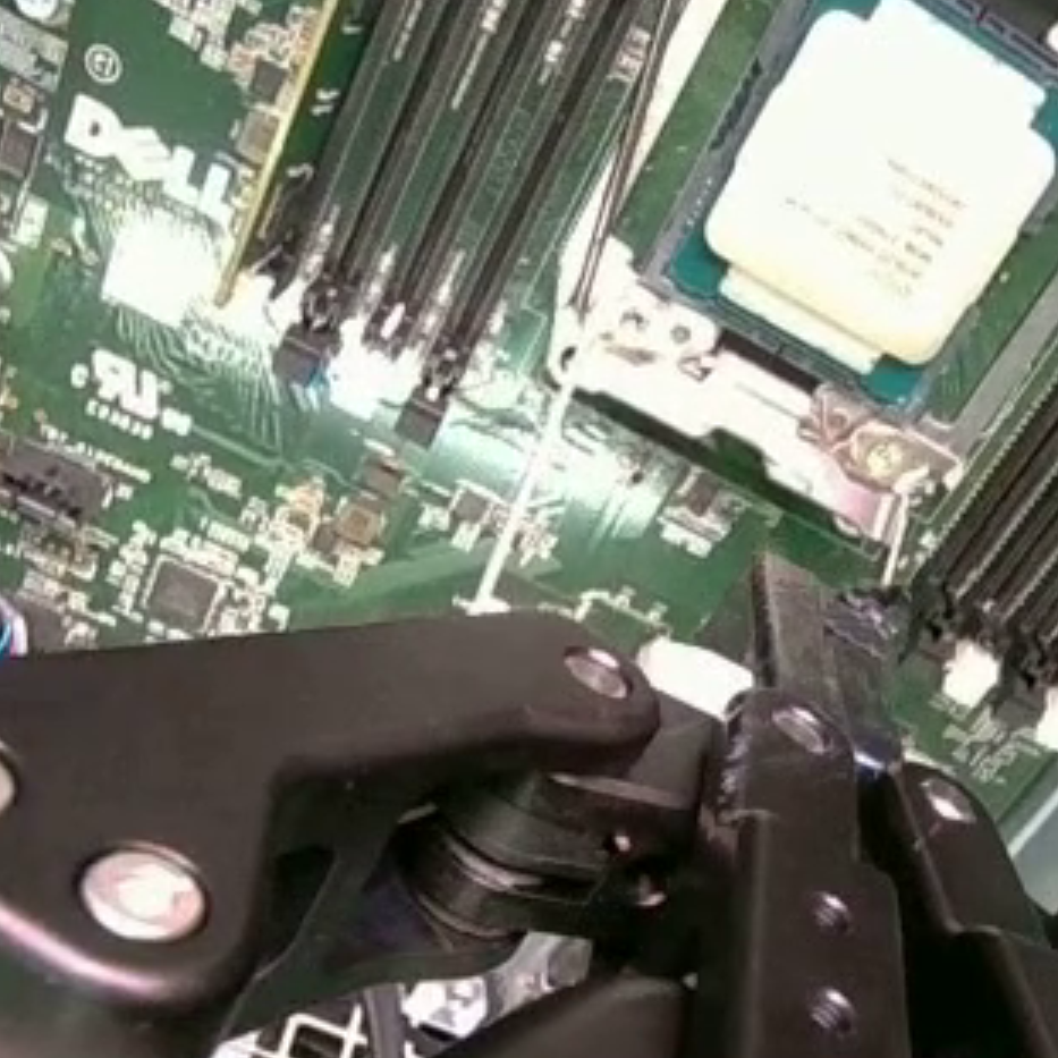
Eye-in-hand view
1. Not the length, the width: how wide is the cpu?
1: 0.03 metres
2: 0.04 metres
3: 0.07 metres
2: 0.04 metres
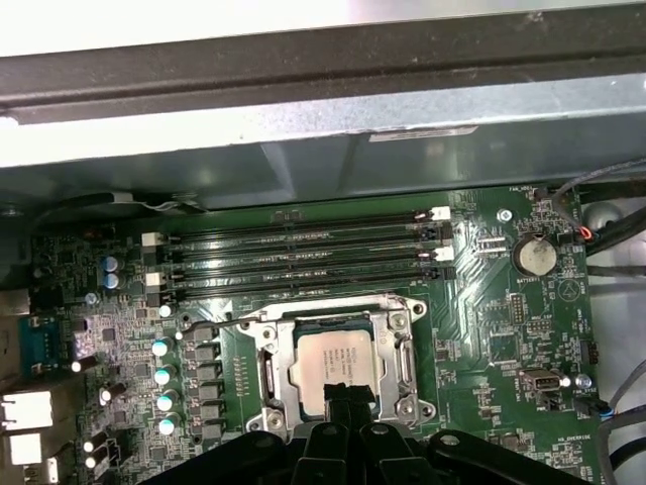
2. Not the length, the width: how wide is the coin battery? A rough figure will do.
0.02 metres
